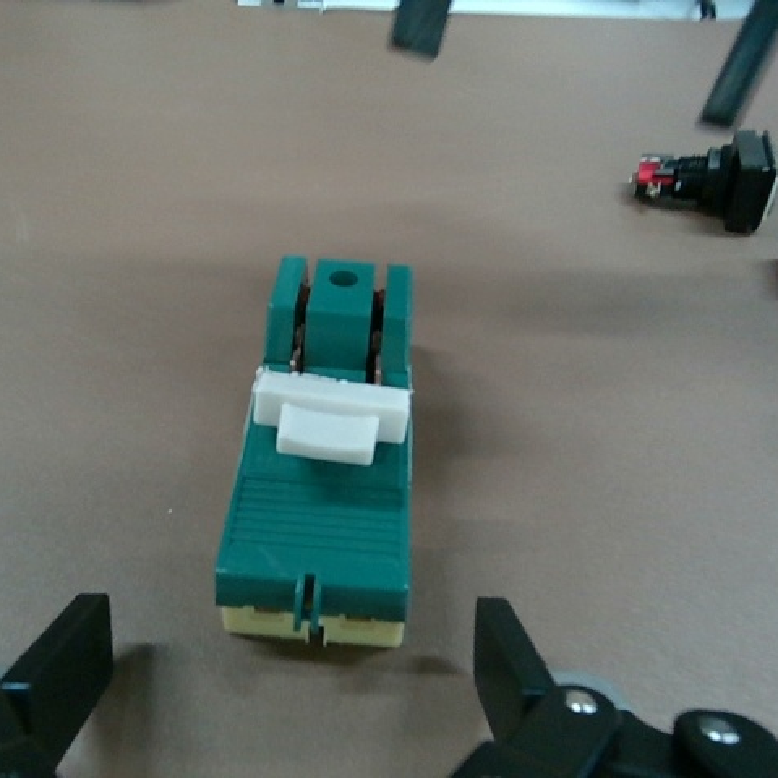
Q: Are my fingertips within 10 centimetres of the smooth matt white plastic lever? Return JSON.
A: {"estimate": true}
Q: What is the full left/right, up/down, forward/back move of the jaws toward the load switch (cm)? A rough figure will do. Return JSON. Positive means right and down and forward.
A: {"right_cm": 1, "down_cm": -4, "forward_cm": -1}
